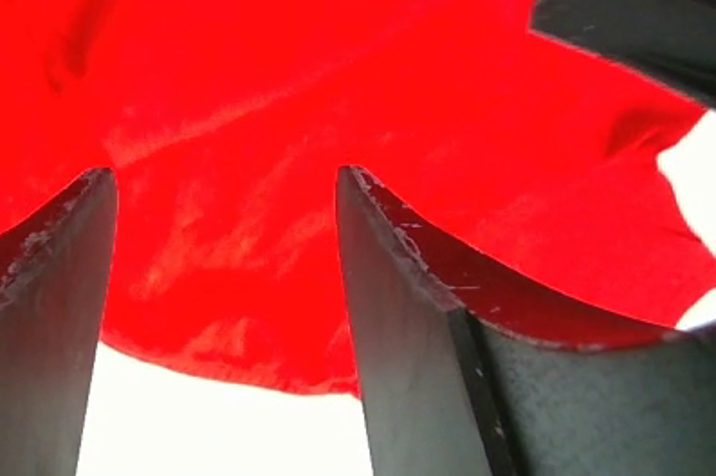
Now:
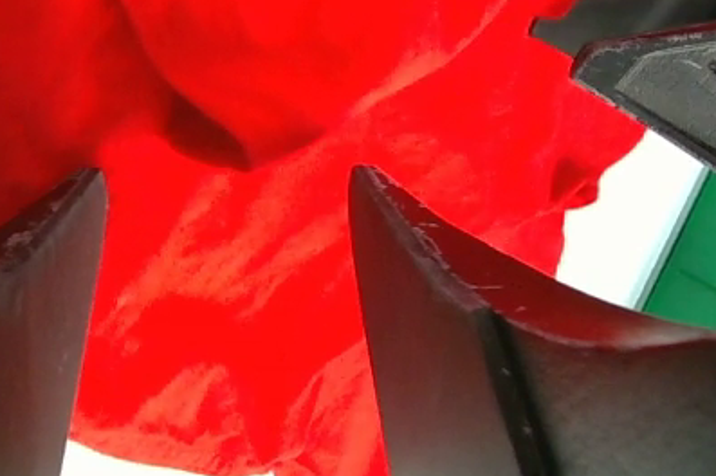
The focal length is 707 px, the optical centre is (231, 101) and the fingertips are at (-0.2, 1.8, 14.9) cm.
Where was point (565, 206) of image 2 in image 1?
[635, 155]
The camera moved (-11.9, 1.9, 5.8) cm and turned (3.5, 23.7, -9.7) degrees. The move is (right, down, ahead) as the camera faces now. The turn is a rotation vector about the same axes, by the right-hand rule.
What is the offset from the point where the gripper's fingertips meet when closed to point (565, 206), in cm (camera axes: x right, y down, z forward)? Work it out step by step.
In image 1: (635, 155)
Lens distortion: small
With the camera's turn undone = (635, 155) rotated by (-3.5, -23.7, 9.7) degrees = (293, 226)
Disparity in x = 293 - 565 = -272 px
Pixels from centre = 293 - 231 = 62 px
Depth = (focal length × move right - pixels from centre × move ahead) / disparity = (707 × (-11.9) - 62 × 5.8) / (-272) = (-8413.3 - 359.6) / (-272) = -8772.9 / (-272) = 32.3 cm
Right of the camera = (x - centre x) × depth / focal length = (565 - 231) × 32.3 / 707 = 15.3 cm
Down from the camera = (y - centre y) × depth / focal length = (206 - 101) × 32.3 / 707 = 4.8 cm
Offset = (right, down, depth) - fingertips = (15.3, 4.8, 32.3) - (-0.2, 1.8, 14.9) = (15.5, 3.0, 17.4) cm
Between the fingers? no
